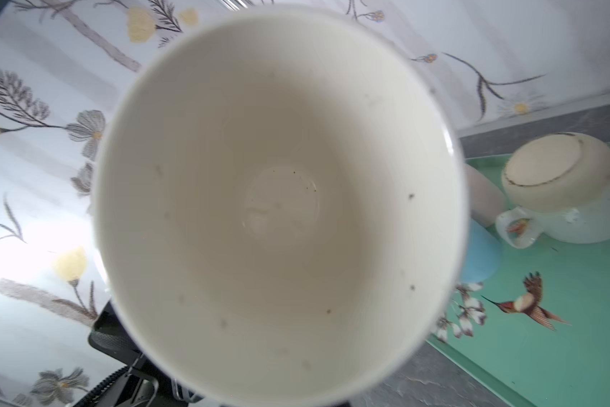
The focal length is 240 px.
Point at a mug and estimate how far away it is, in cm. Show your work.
Location: (563, 175)
Endpoints: (559, 132), (559, 240)
Apparent size = 240 - 132 = 108 px
Physical size ≈ 11.9 cm
Depth = focal length · physical size / apparent size = 240 · 11.9 / 108 = 26.4 cm
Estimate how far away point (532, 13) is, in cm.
34.0
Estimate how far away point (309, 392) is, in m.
0.062
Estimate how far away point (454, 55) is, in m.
0.452
